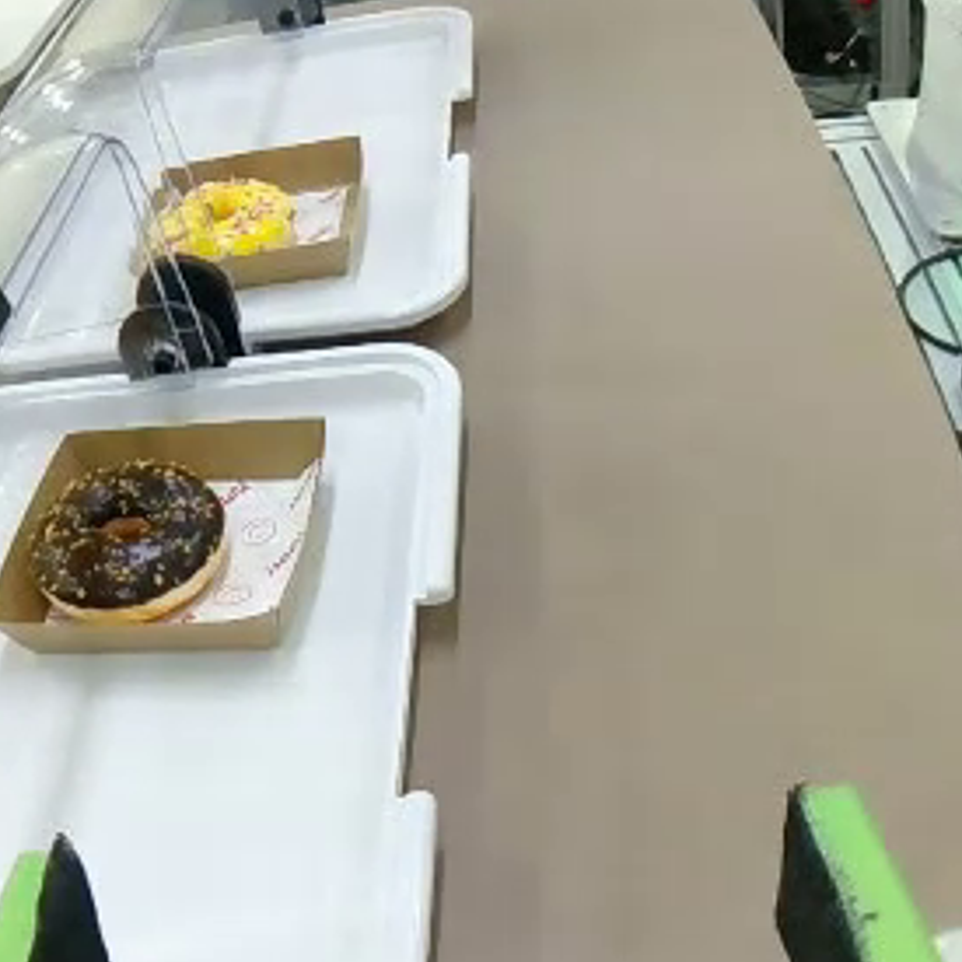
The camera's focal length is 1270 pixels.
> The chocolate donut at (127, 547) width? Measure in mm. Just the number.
92
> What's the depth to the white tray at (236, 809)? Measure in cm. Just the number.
48.7
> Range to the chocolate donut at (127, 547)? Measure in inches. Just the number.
22.5
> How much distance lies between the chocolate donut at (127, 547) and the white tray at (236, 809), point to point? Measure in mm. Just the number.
141
